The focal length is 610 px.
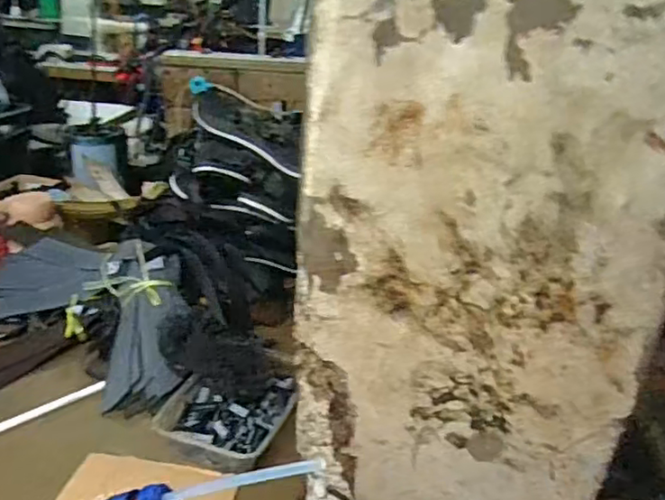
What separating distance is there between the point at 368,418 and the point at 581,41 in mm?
258

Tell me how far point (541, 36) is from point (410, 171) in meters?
0.092

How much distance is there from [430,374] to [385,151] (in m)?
0.144

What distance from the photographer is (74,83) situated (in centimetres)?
214.5

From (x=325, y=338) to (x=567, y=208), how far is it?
0.164m

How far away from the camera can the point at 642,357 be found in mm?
348

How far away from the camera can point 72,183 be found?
998 millimetres

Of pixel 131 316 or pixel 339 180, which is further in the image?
pixel 131 316

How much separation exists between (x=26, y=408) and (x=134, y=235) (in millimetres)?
261

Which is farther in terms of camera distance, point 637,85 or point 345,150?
point 345,150

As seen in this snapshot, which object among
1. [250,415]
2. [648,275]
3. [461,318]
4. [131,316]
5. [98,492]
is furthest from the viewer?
[131,316]

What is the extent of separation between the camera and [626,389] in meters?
0.359

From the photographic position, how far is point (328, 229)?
354 mm

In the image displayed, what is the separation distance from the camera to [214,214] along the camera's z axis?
33.48 inches

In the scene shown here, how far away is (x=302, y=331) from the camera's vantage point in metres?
0.389

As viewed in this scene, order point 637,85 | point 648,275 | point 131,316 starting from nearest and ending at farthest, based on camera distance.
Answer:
point 637,85 < point 648,275 < point 131,316

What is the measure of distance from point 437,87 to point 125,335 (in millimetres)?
558

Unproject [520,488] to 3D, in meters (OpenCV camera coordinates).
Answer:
(0.124, 0.158, 0.403)

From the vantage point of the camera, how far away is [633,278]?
0.331m

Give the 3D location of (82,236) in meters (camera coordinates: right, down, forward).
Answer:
(-0.375, -0.021, 0.913)

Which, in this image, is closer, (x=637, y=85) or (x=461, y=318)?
(x=637, y=85)

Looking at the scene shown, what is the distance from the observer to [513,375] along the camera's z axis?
0.370 meters

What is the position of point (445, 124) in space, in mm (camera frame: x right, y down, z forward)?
(59, -66, 318)
